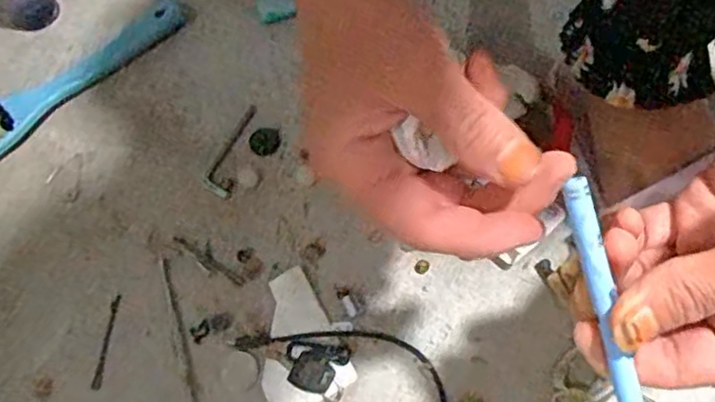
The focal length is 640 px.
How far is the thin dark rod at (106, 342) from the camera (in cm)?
38.4
